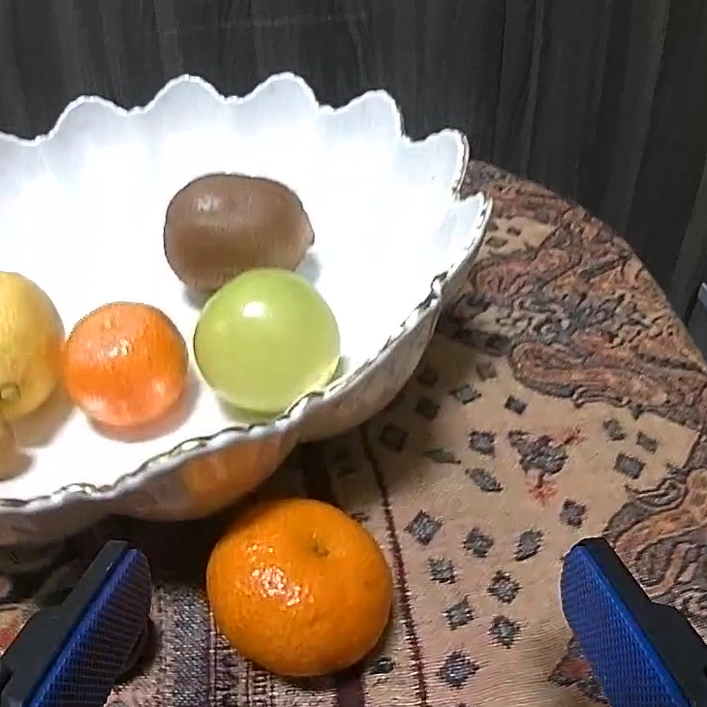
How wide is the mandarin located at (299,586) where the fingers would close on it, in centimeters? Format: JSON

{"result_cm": 4.5}

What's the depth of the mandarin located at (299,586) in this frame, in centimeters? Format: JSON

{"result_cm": 13.0}

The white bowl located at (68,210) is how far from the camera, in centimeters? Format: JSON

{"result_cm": 30.0}

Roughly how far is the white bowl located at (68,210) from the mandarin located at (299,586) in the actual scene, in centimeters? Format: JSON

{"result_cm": 26.7}

